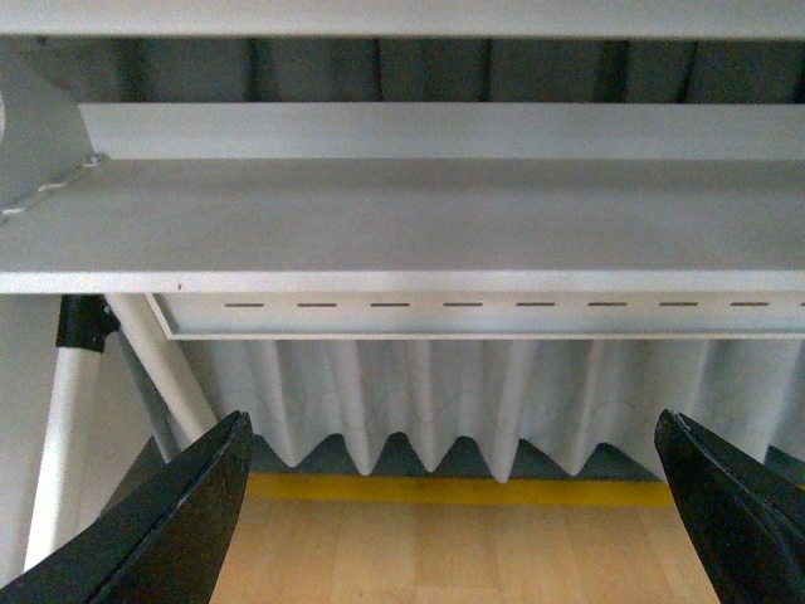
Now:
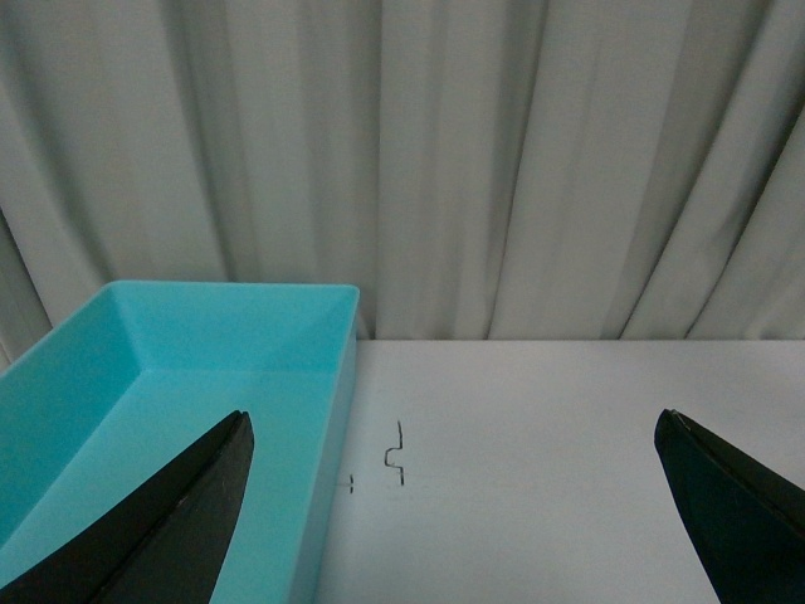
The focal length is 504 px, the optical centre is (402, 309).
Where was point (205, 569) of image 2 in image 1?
on the gripper
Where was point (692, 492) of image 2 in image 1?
on the gripper
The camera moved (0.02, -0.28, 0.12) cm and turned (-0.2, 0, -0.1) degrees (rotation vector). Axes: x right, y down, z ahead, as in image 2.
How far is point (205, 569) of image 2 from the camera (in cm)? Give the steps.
Same point in image 1: it moves with the camera, so can't triangulate
Depth by eye ≈ 8.2 cm
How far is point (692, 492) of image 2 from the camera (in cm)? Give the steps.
Same point in image 1: it moves with the camera, so can't triangulate
Depth by eye ≈ 9.0 cm
